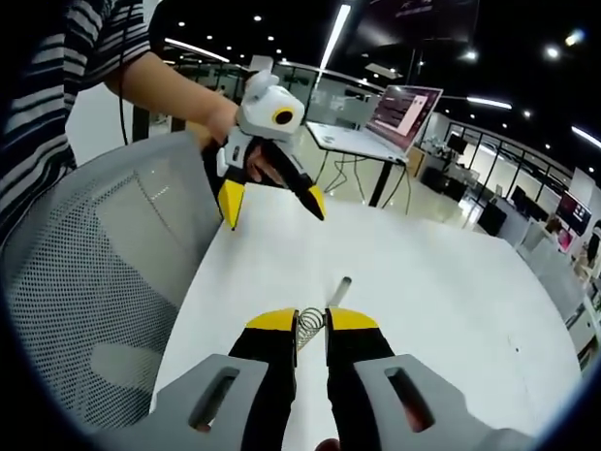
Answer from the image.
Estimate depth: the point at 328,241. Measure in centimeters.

It's roughly 38.0 cm from the lens.

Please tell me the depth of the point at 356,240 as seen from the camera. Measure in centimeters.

Close to 40.5 cm.

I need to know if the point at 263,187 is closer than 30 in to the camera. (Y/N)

Y.

